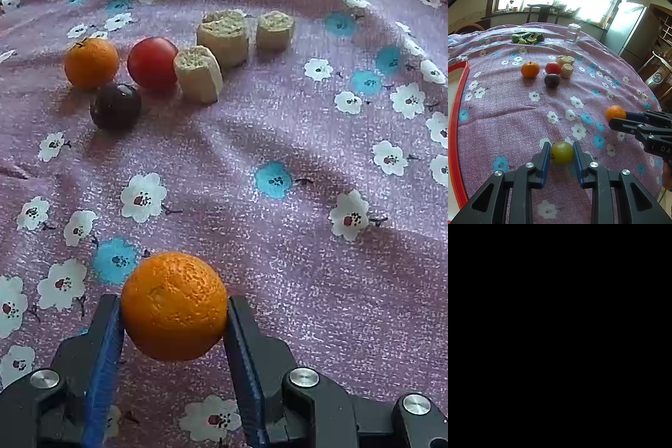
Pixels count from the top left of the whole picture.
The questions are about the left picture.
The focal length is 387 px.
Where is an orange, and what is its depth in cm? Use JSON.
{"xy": [175, 305], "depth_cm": 10.7}
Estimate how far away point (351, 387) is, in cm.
11.7
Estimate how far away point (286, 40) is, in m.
0.220
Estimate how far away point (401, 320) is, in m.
0.125
